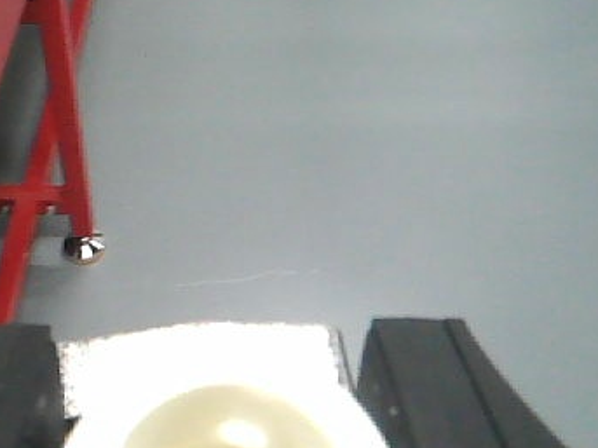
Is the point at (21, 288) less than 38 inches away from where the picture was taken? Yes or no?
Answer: no
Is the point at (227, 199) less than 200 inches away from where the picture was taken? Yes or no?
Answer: yes
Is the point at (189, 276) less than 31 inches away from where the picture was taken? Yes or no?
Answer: no
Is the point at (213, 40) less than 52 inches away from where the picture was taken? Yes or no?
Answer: no
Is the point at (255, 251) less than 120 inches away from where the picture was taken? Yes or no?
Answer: yes
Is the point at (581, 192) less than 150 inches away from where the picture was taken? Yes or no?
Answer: yes
